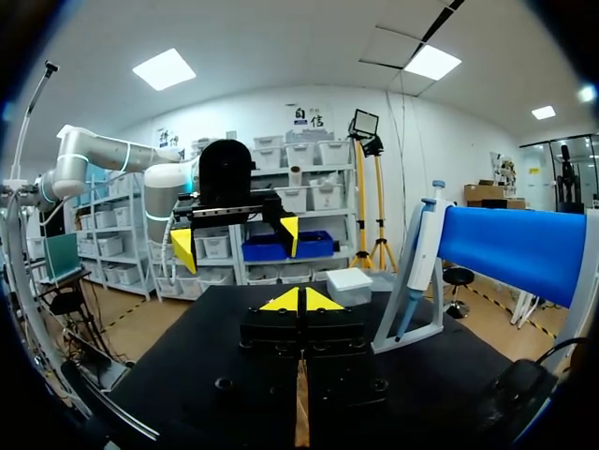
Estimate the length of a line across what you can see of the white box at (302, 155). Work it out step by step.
True size: about 24.1 cm
Opposite edges: (287, 155), (313, 155)
Size in the image = 313 - 287 = 26 px
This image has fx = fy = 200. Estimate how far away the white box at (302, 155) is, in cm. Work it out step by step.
Distance = focal length * true size / size in the image = 200 * 24.1 / 26 = 185.4 cm
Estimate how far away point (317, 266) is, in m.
2.259
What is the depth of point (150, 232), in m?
0.323
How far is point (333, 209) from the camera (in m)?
1.833
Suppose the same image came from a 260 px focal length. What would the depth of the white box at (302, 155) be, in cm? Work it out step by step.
Distance = focal length * true size / size in the image = 260 * 24.1 / 26 = 241.0 cm
